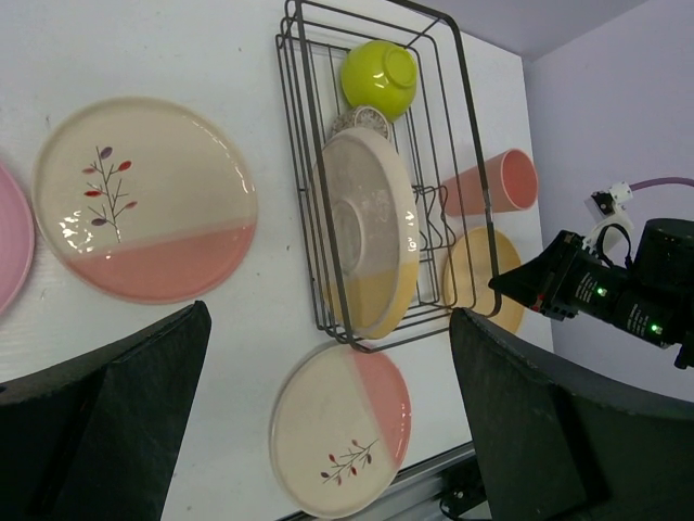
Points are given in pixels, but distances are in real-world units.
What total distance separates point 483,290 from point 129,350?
67.8 centimetres

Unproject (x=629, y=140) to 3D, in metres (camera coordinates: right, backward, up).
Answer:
(0.507, -0.750, 0.219)

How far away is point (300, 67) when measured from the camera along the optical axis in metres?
0.55

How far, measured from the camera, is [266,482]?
1.562 feet

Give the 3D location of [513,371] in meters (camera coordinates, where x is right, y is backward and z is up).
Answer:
(0.037, -0.093, -0.024)

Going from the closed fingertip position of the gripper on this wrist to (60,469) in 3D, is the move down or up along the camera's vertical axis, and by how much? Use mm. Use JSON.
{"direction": "down", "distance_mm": 18}

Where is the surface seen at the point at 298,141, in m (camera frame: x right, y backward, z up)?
(-0.059, -0.537, 0.154)

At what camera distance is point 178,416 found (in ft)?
0.40

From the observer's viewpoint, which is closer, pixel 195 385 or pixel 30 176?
pixel 195 385

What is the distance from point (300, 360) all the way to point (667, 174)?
682 mm

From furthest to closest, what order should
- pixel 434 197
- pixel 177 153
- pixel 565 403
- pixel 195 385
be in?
pixel 434 197 > pixel 177 153 > pixel 195 385 > pixel 565 403

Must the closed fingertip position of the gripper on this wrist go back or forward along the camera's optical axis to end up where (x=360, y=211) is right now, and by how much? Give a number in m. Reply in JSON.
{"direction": "forward", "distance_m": 0.252}

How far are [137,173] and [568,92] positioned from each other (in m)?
0.81

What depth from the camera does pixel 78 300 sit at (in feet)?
1.28

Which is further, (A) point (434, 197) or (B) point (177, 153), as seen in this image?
(A) point (434, 197)

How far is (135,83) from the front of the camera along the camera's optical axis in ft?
1.43

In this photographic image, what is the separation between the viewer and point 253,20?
52.0cm

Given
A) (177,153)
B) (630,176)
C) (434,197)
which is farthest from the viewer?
(630,176)

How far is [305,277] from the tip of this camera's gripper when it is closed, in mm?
383

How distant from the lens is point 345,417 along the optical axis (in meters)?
0.54

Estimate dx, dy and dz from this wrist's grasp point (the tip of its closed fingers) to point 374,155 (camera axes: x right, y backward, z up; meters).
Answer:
(0.031, -0.216, 0.110)

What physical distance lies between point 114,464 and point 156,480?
0.02 metres

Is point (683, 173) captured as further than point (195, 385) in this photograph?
Yes

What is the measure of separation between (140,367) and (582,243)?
0.49 meters

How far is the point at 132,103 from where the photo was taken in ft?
1.40

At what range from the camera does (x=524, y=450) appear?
0.09m

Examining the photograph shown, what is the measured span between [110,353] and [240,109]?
0.46m
